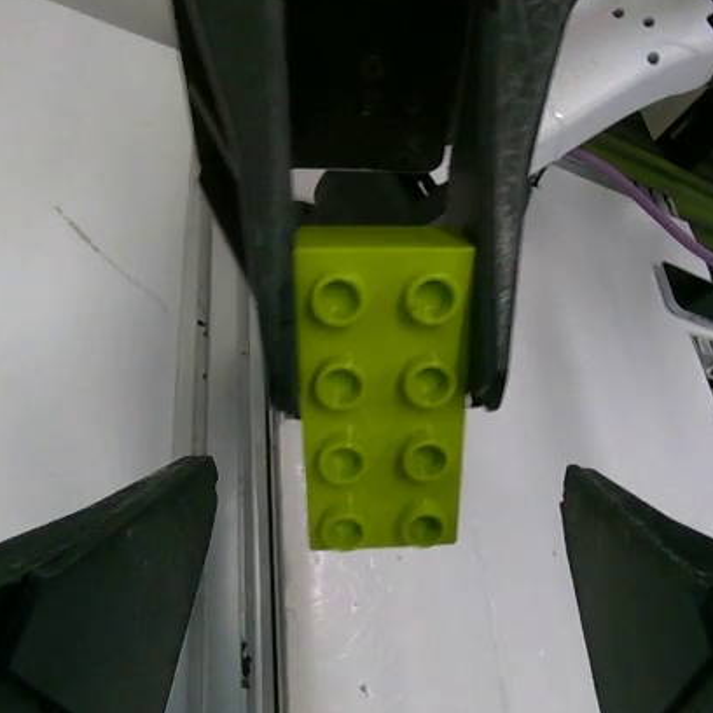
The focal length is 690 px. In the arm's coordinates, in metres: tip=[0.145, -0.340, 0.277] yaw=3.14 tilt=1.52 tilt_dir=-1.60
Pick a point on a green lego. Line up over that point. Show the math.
Green lego: pixel (383, 292)
Where the gripper would land: (384, 479)
Gap right in the picture ≈ -0.020 m
Gap up in the picture ≈ 0.013 m
Picture right, in the arm's axes = (cos(yaw), sin(yaw)) = (cos(3.14), sin(3.14)) = (-1.000, 0.002)
Picture up, in the arm's axes = (-sin(yaw), cos(yaw)) = (-0.002, -1.000)
Move = gap right × picture right + gap up × picture up = -0.020 × (-1.000, 0.002) + 0.013 × (-0.002, -1.000) = (0.020, -0.013) m
New position = tip + move = (0.145, -0.340) + (0.020, -0.013) = (0.165, -0.353) m
Length of the move = √(0.020² + (-0.013)²) = 0.024 m
Lined up before moving (within 0.02 m)? 0.024 ≥ 0.02, so no
